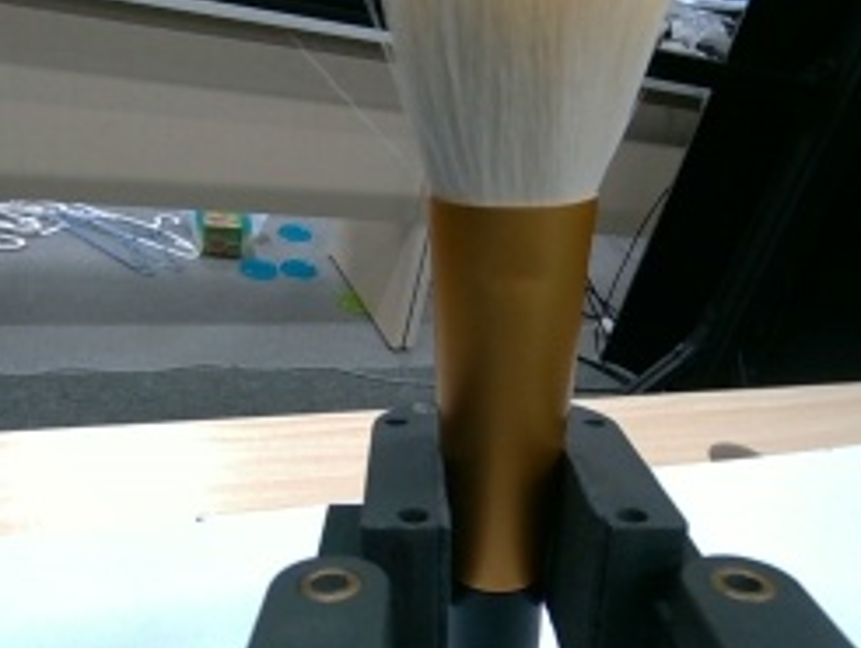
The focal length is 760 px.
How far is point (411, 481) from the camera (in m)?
0.087
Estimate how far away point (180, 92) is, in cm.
136.5
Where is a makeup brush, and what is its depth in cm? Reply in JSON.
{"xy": [516, 68], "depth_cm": 6.7}
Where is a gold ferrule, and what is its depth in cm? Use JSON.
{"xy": [512, 250], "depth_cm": 7.7}
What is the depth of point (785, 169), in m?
1.298
